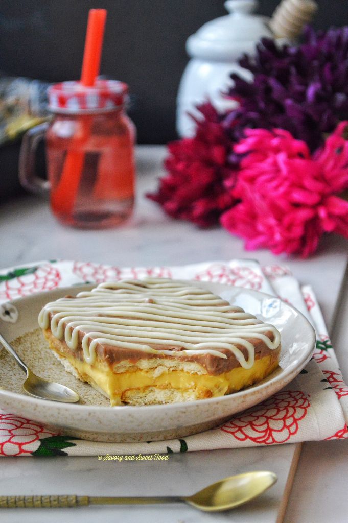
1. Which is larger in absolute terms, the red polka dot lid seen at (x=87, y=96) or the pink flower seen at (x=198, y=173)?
the pink flower
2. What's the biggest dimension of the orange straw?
approximately 7.1 inches
